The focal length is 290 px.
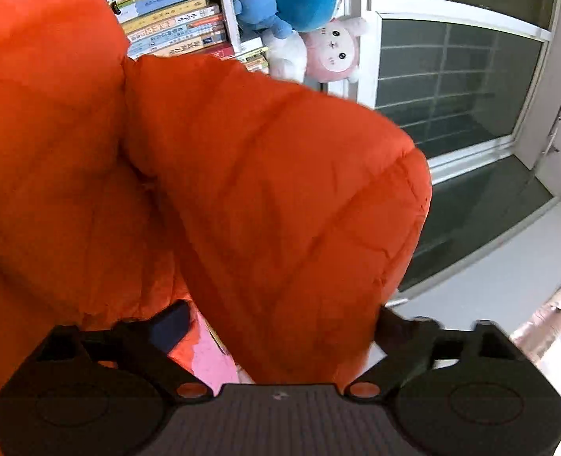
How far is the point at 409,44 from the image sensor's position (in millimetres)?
769

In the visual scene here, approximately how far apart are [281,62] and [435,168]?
94.9cm

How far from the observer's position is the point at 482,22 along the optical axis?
0.617m

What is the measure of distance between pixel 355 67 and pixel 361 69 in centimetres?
6.8

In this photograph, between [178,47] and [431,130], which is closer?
[178,47]

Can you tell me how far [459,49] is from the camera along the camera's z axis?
830 millimetres

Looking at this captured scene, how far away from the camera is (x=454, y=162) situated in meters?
1.179

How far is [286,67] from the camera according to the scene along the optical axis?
19.81 inches

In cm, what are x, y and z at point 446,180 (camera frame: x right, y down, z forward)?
(78.8, -22.8, 122.5)

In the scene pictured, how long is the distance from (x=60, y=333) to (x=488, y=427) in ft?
0.405

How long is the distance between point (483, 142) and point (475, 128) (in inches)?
3.23

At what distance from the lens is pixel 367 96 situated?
74.4cm

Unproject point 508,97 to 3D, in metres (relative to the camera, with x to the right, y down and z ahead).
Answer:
(1.231, -0.714, 1.122)

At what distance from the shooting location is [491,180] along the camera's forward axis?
129.1cm

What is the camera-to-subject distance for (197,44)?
0.382m

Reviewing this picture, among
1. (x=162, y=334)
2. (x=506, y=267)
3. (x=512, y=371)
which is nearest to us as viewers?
(x=512, y=371)

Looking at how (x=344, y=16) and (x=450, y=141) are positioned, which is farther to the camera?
(x=450, y=141)

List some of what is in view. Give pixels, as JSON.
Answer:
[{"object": "orange jacket", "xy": [261, 199]}]
